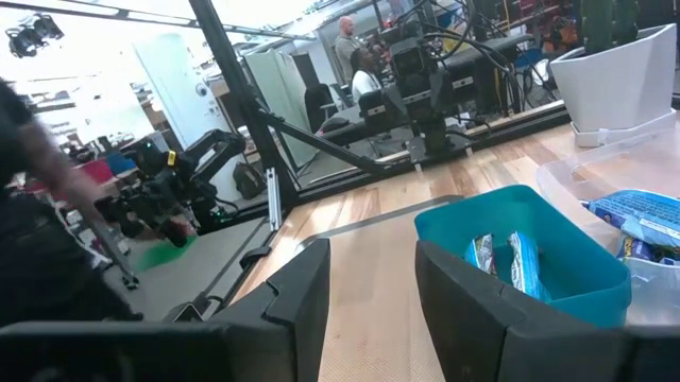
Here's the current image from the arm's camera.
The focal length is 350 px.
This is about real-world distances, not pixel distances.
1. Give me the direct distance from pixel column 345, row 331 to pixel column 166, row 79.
About 3.693 meters.
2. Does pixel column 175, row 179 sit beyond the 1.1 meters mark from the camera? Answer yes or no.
no
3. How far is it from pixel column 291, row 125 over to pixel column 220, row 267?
I'd say 0.336 meters.
